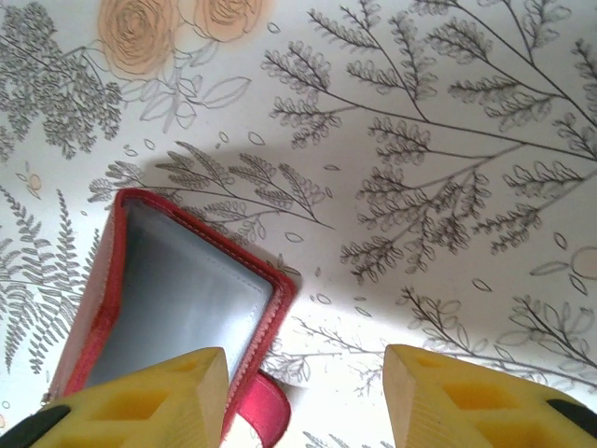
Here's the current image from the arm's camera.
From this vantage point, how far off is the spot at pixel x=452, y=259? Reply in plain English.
I'd say 0.110 meters.
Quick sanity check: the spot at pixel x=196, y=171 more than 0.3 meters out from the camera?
No
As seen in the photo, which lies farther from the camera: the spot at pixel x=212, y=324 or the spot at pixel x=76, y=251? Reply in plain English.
The spot at pixel x=76, y=251 is more distant.
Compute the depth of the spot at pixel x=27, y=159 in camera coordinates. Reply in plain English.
Roughly 0.171 meters.
